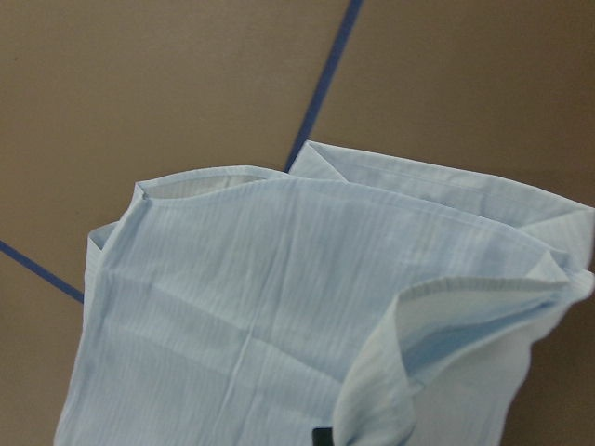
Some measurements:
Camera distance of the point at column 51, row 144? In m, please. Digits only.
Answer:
0.424
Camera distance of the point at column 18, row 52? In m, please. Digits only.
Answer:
0.436
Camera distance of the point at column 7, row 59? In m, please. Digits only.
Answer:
0.441
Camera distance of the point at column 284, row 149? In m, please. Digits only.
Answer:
0.341
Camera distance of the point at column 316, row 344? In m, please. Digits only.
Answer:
0.328
